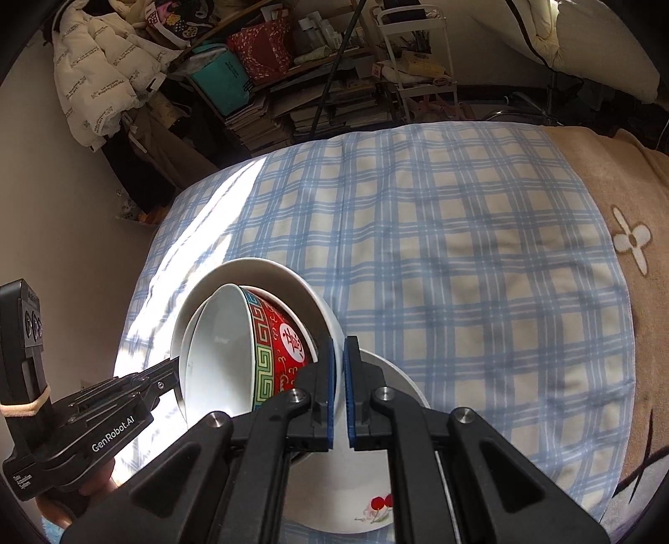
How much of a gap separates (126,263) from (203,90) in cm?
88.4

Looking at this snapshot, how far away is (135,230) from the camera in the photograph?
38.84 inches

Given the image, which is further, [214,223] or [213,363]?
[214,223]

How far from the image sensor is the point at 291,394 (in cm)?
7.9

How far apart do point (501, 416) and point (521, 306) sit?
0.104 meters

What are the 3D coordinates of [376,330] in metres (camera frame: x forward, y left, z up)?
(0.245, -0.042, -0.051)

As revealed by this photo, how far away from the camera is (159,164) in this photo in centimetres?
85.2

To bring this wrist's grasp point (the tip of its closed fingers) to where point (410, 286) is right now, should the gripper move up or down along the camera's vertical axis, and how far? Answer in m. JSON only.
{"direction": "up", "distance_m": 0.028}

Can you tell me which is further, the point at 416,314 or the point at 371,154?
the point at 371,154

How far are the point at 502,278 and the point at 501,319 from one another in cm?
4.1

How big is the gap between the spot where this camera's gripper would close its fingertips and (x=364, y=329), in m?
0.124

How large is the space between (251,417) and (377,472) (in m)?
0.187

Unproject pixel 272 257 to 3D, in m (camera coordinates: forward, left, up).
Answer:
(0.324, 0.078, 0.025)

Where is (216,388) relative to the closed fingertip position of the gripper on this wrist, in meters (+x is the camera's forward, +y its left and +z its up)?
(0.012, 0.075, -0.034)

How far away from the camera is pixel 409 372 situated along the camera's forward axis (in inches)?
8.55

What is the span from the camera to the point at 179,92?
0.779 meters

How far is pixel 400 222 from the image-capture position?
0.283 m

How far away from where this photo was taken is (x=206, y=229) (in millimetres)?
421

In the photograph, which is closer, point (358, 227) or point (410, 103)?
point (358, 227)

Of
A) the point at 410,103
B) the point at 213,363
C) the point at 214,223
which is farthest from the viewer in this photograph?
the point at 410,103

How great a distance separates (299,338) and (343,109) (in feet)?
3.454

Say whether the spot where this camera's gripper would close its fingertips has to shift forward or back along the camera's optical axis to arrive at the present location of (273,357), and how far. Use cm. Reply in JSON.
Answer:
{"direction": "back", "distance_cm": 2.0}

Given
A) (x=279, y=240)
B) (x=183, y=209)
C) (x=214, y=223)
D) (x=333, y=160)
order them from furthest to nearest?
(x=183, y=209)
(x=214, y=223)
(x=333, y=160)
(x=279, y=240)

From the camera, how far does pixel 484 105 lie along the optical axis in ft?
2.894

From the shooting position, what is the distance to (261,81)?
2.422ft

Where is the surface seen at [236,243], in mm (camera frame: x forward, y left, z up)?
(370, 147, 51)

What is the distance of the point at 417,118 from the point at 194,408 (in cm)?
107.0
